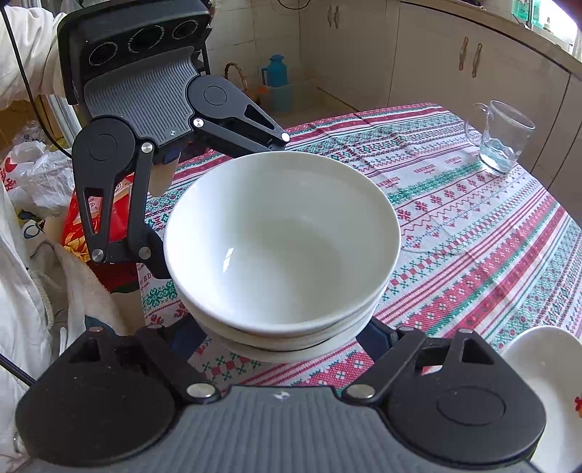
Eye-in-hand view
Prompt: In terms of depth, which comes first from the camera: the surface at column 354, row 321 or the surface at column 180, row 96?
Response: The surface at column 354, row 321

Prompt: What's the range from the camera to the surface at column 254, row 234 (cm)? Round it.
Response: 15cm

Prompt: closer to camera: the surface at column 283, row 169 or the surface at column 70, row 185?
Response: The surface at column 283, row 169

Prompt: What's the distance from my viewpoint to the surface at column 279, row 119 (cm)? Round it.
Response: 150cm

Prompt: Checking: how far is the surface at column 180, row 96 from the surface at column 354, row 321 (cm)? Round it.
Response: 17cm

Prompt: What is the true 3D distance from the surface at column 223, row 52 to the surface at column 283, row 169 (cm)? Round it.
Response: 168cm

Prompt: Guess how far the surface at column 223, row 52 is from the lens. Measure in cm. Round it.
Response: 130cm

